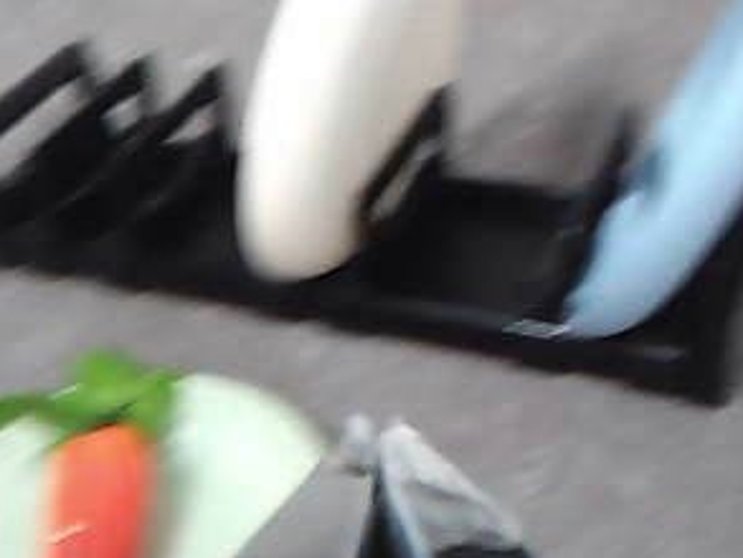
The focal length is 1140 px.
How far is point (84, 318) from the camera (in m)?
0.577
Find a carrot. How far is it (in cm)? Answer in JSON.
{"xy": [102, 470], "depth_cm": 45.3}
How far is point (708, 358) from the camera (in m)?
0.464
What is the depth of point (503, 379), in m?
0.503
